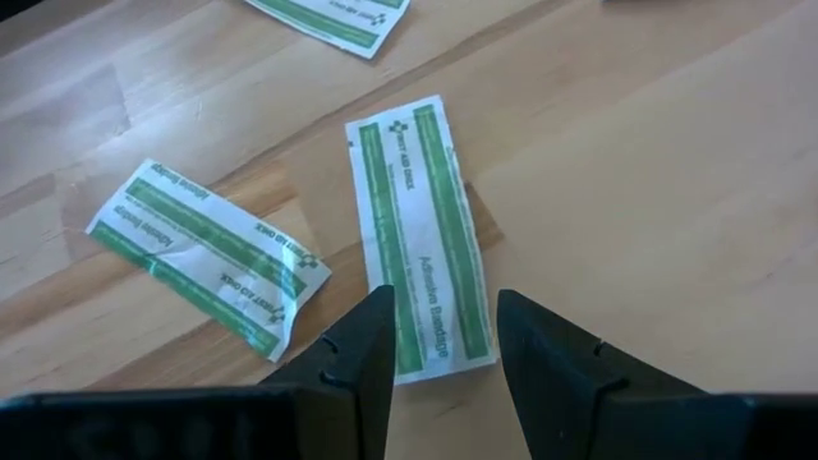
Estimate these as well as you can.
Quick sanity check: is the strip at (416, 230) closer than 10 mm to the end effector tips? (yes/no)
No
